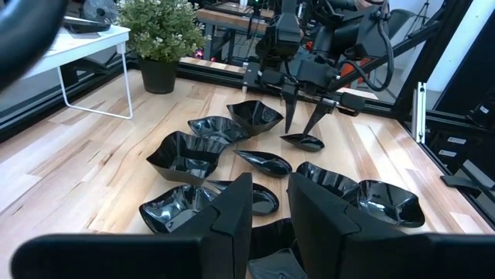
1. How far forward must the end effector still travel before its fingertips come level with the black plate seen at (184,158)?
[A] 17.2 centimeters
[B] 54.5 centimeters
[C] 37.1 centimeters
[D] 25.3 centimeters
[D]
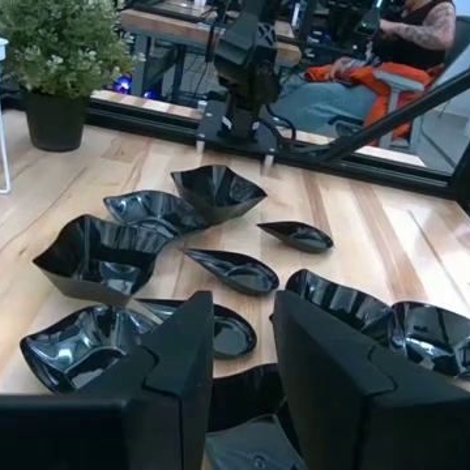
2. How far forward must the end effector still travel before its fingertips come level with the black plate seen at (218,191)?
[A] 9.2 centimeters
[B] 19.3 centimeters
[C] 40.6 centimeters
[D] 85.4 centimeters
[C]
